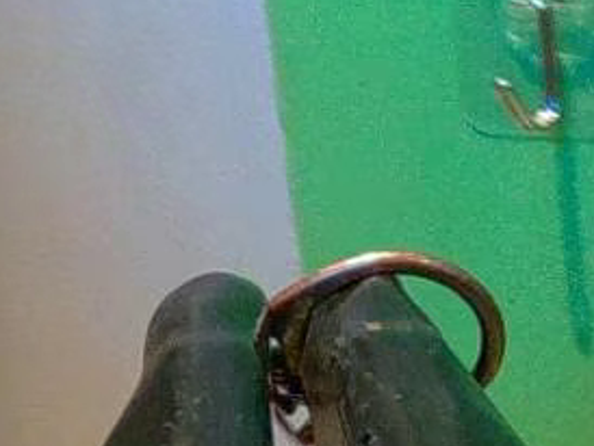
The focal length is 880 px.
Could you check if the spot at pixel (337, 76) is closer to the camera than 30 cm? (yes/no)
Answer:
Yes
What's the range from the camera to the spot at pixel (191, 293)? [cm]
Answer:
About 9.2 cm.
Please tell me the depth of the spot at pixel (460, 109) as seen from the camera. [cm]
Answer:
Approximately 20.6 cm.
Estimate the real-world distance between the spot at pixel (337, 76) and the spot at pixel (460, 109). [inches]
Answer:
Just about 1.8 in.
